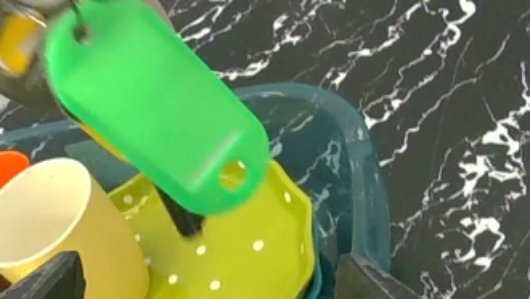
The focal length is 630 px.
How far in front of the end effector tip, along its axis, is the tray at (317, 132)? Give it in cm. 24.5 cm.
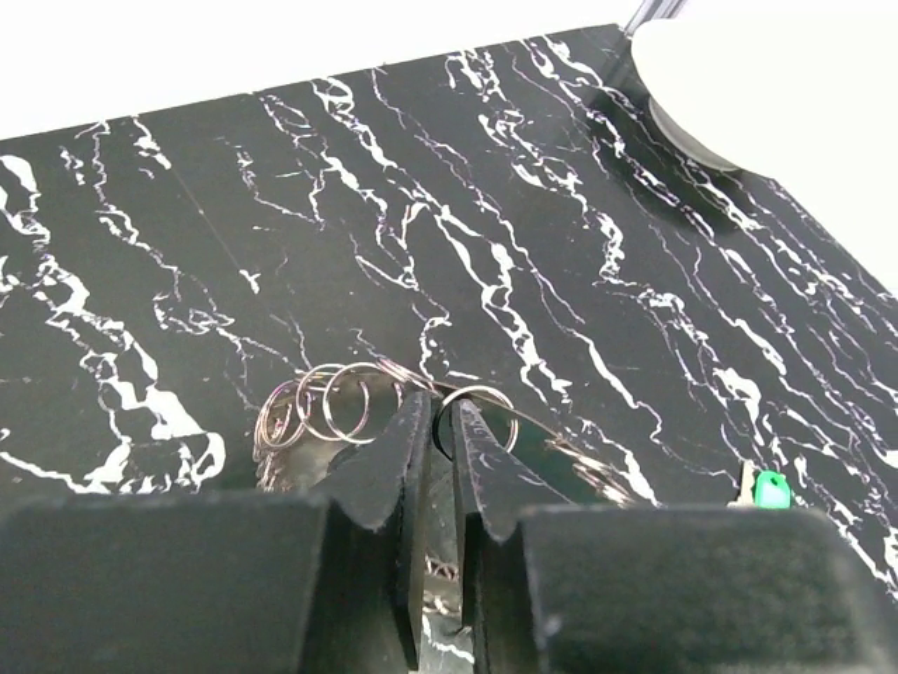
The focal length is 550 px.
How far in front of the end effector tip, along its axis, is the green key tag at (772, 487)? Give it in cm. 7.2 cm.
